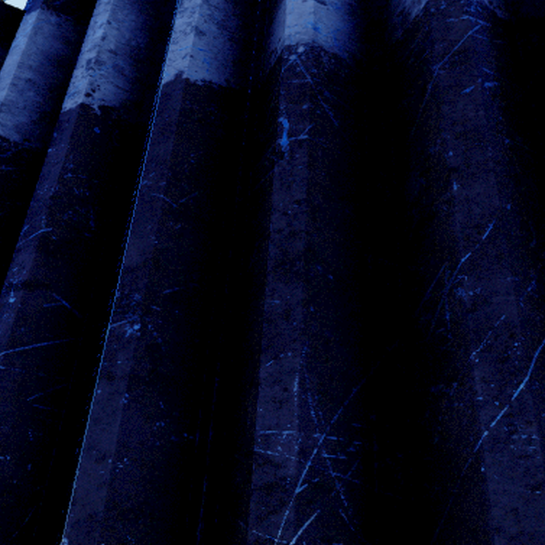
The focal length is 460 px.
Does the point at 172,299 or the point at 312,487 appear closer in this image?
the point at 312,487

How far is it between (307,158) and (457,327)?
27.5 inches

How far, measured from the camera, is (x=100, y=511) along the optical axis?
1102mm

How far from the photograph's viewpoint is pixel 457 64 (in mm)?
1421

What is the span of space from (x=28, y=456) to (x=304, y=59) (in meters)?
1.57

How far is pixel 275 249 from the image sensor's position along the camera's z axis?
51.9 inches

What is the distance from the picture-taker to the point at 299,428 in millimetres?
1033

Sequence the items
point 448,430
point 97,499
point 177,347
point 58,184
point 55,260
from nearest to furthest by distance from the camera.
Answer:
point 448,430 < point 97,499 < point 177,347 < point 55,260 < point 58,184

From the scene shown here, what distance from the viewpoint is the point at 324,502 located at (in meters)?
0.97

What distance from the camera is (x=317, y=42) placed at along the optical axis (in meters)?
1.74

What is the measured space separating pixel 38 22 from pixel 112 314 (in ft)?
6.49

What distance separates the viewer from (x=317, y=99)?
5.24ft

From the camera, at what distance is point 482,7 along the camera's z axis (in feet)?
5.16

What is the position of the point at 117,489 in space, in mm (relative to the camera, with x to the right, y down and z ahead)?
(-393, 557, 1136)

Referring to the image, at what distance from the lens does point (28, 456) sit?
139 cm

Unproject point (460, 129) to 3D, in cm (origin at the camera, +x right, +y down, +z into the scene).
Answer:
(51, -38, 130)

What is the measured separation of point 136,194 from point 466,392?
4.28 feet

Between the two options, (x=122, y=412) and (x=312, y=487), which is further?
(x=122, y=412)

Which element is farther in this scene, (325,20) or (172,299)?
(325,20)

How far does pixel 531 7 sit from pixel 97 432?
191 cm

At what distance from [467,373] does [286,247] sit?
585mm

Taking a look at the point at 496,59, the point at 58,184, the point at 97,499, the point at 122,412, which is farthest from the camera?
the point at 58,184

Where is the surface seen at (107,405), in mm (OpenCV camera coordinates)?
(-450, 372, 1256)
